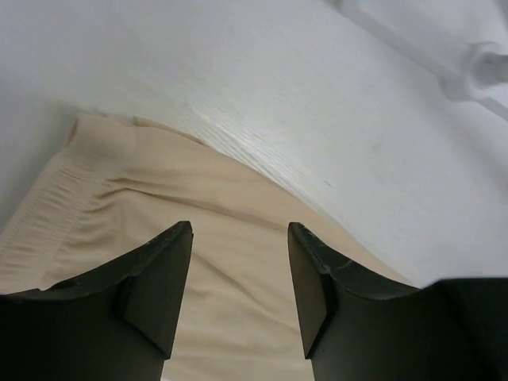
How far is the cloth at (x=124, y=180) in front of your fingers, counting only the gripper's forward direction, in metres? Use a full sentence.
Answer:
The axial distance from the jaws to the cloth at (x=124, y=180) is 0.070 m.
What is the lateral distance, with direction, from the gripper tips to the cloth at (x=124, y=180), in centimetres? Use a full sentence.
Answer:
Lining my fingers up with the cloth at (x=124, y=180) takes a sideways move of 9.1 cm to the left.
